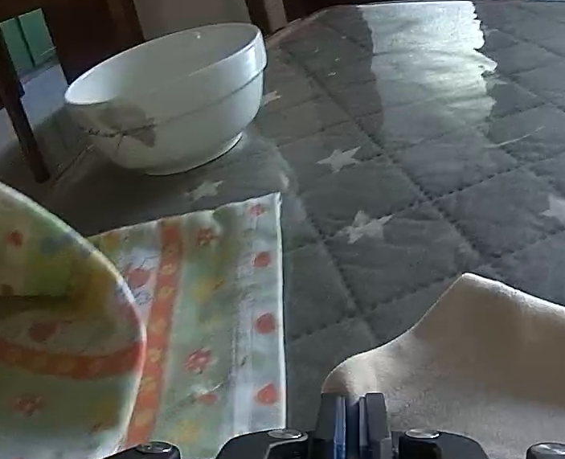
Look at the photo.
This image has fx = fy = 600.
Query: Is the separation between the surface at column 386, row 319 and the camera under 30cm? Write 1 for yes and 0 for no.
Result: 1
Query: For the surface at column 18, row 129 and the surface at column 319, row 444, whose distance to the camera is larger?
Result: The surface at column 18, row 129.
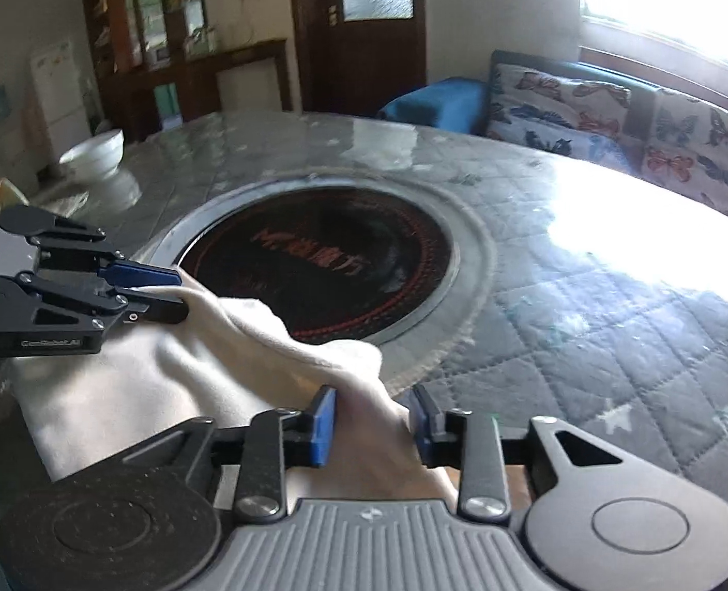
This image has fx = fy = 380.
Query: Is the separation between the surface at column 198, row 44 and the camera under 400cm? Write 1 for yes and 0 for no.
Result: 1
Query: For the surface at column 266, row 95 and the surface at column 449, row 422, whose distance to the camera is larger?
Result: The surface at column 266, row 95.
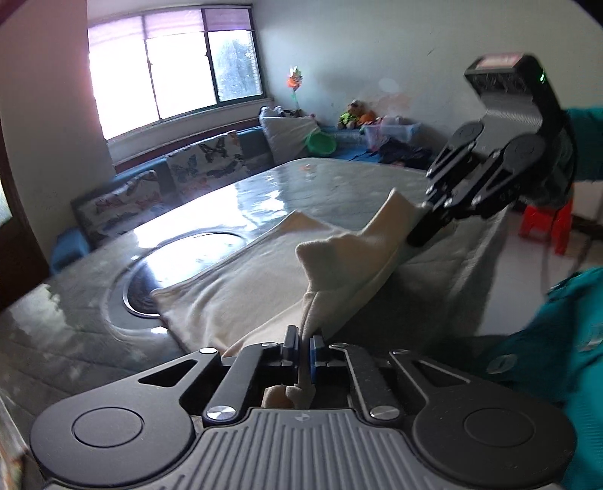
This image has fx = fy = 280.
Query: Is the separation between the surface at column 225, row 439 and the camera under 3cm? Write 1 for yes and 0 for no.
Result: 0
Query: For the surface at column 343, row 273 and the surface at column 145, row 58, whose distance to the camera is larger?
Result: The surface at column 145, row 58.
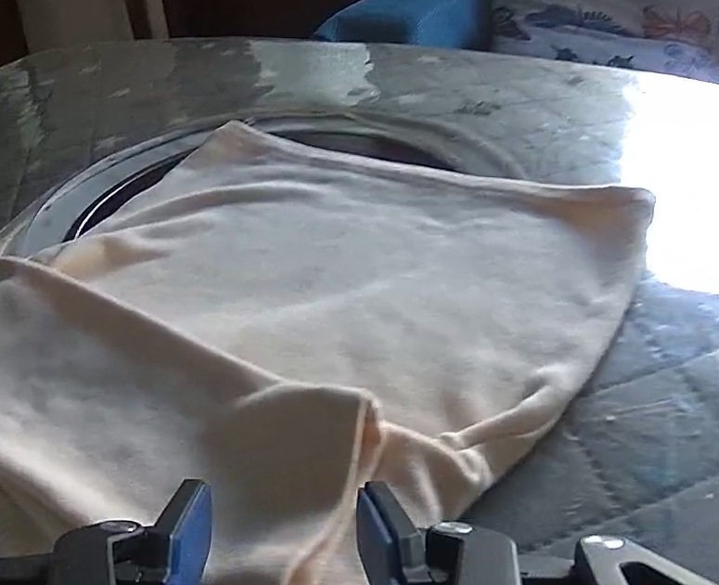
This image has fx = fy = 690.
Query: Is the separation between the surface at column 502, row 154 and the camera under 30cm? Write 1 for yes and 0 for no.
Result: 0
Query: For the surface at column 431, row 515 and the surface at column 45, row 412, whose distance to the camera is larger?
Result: The surface at column 45, row 412.
